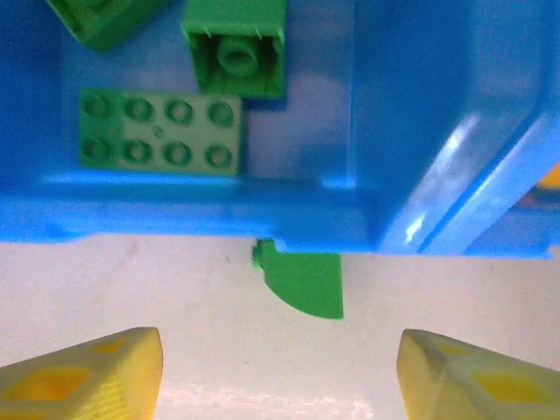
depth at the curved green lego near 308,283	14.3 centimetres
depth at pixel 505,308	17.3 centimetres
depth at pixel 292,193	13.7 centimetres
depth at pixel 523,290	17.2 centimetres
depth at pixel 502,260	17.1 centimetres
